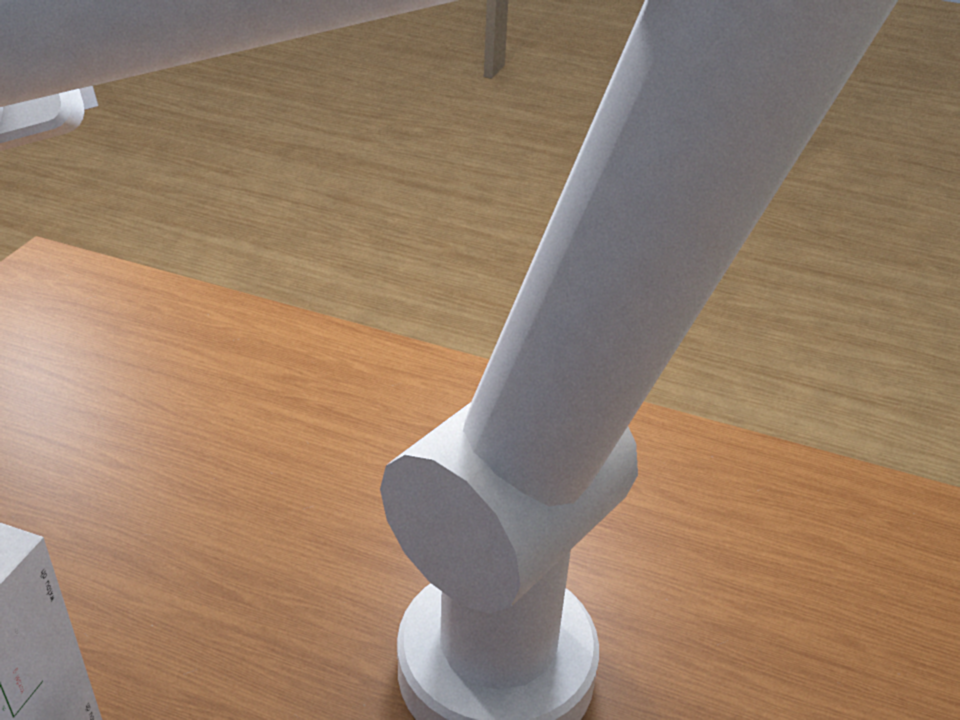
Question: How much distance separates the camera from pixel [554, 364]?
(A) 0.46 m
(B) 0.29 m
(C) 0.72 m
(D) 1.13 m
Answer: A

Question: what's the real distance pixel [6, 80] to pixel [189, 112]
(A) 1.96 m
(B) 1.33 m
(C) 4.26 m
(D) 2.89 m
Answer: D

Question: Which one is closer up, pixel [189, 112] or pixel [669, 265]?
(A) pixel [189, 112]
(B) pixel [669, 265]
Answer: B

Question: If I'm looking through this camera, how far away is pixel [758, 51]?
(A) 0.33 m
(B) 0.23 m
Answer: A

